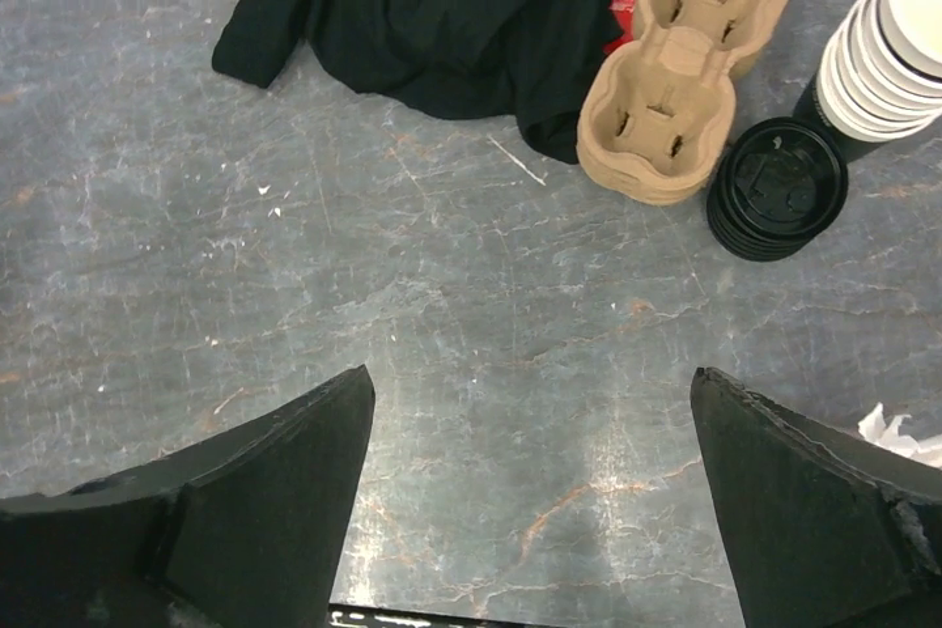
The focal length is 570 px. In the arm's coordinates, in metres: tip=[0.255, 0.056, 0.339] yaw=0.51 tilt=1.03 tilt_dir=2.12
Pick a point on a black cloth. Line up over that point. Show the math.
Black cloth: pixel (471, 59)
Going straight down, the gripper lands at: (560, 390)
Offset right in the picture ≈ -0.067 m
Offset up in the picture ≈ 0.260 m
Picture right, in the arm's axes = (cos(yaw), sin(yaw)) = (cos(0.51), sin(0.51)) = (0.873, 0.488)
Picture up, in the arm's axes = (-sin(yaw), cos(yaw)) = (-0.488, 0.873)
Move = offset right · picture right + offset up · picture up = -0.067 · (0.873, 0.488) + 0.260 · (-0.488, 0.873) = (-0.185, 0.194) m
Target = tip + move = (0.255, 0.056) + (-0.185, 0.194) = (0.070, 0.250) m
Length of the move = √((-0.185)² + 0.194²) = 0.268 m
Lined up before moving (within 0.02 m)? 0.268 ≥ 0.02, so no
